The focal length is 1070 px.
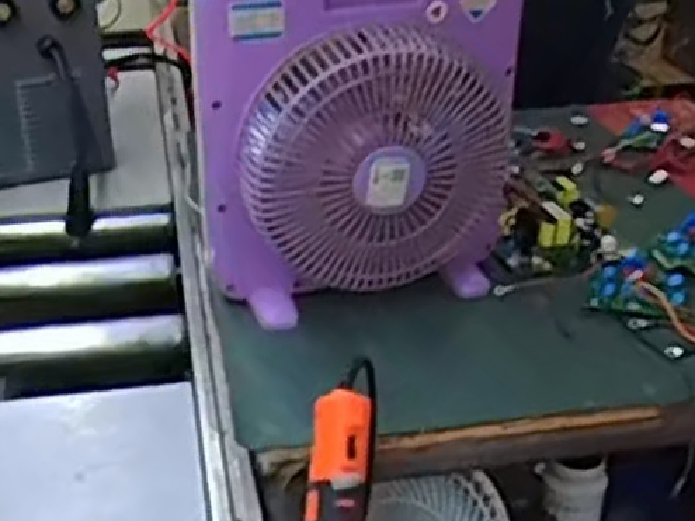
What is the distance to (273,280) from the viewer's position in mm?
1064

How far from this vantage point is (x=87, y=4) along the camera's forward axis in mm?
1351

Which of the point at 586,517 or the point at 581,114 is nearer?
the point at 586,517

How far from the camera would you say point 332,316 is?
1.050 meters

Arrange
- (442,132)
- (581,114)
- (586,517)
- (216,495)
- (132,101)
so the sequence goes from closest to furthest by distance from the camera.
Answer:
(216,495) → (442,132) → (586,517) → (581,114) → (132,101)

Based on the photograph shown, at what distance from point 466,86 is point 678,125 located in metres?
0.587

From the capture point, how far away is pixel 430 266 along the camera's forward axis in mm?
1068

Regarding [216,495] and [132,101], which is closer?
[216,495]

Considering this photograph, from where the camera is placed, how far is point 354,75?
927 millimetres

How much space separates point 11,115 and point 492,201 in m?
0.634

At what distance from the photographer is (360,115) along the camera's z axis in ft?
3.119

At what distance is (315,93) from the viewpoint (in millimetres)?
933

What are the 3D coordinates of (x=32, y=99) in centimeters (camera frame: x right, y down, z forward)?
(-39.5, -20.3, 133.6)

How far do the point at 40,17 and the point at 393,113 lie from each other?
22.44 inches

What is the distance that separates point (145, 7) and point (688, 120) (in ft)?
3.698

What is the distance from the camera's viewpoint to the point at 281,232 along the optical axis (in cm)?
99.4

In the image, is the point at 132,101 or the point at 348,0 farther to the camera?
the point at 132,101

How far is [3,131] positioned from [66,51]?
0.421 ft

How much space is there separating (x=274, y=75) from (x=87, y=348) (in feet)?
1.284

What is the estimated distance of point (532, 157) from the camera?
1.386 meters

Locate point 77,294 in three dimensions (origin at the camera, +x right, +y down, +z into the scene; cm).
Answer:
(-30.9, 3.9, 121.8)

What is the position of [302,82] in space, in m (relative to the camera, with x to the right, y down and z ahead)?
(-0.040, -0.160, 0.958)

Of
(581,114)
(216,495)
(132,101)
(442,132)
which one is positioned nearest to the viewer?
(216,495)
